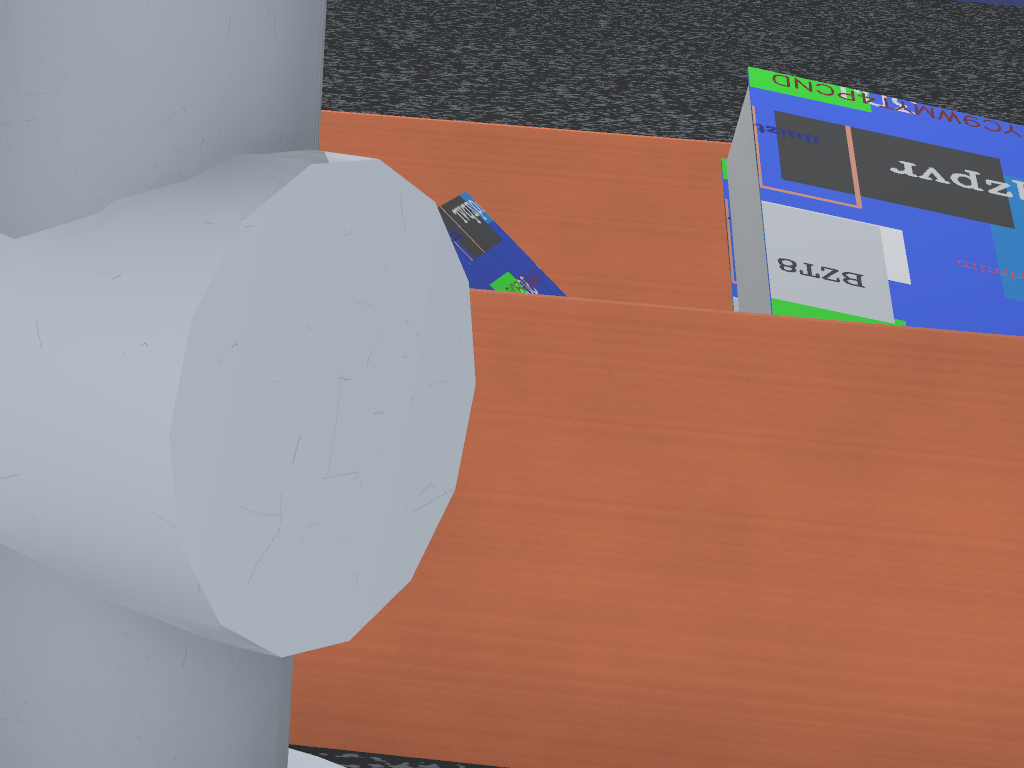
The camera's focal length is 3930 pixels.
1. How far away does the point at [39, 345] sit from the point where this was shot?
approximately 74.7 centimeters
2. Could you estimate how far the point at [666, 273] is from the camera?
approximately 136.5 centimeters
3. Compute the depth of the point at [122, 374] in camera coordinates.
approximately 73.6 centimeters
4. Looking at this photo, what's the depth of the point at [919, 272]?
approximately 112.4 centimeters
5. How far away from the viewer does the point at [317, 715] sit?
approximately 99.7 centimeters
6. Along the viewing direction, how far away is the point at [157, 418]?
approximately 73.0 centimeters
